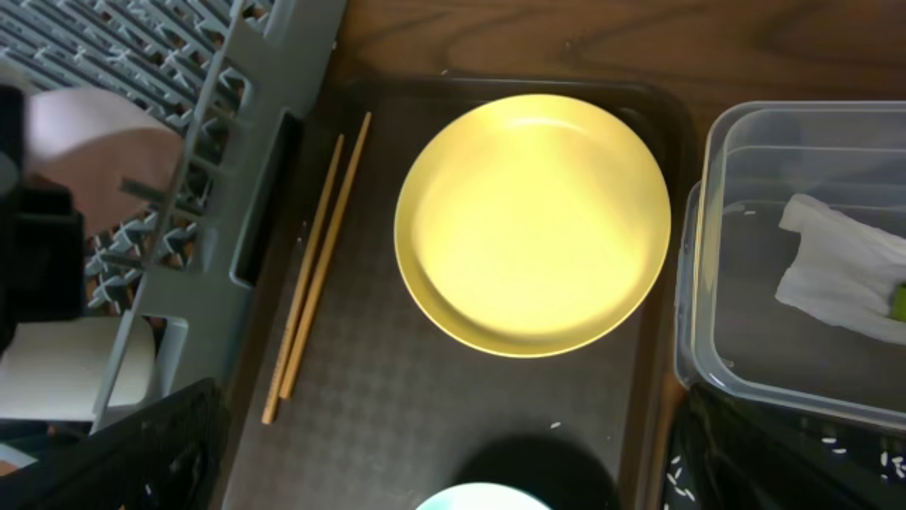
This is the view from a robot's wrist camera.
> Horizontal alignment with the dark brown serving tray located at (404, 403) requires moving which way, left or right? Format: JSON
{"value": "left"}
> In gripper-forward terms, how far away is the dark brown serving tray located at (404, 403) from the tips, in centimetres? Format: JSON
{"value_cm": 17.9}
